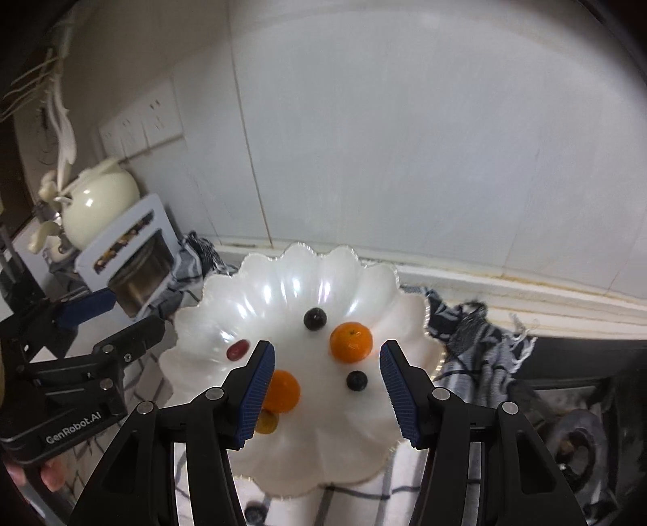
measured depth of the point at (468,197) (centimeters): 23.6
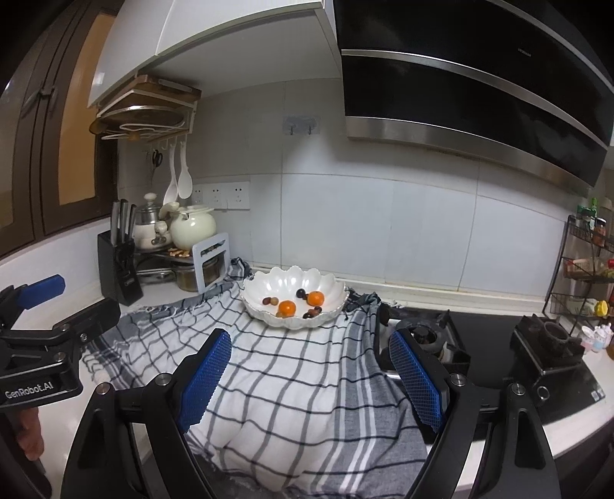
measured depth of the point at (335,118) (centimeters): 57.9
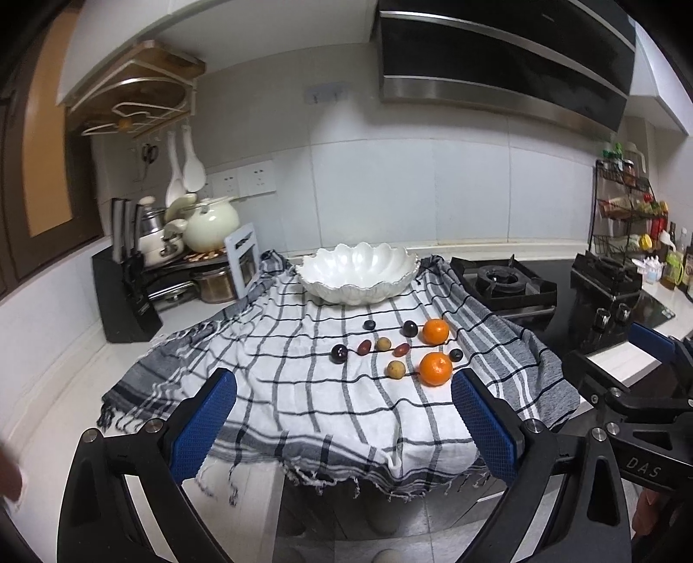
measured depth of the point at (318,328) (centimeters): 49.9
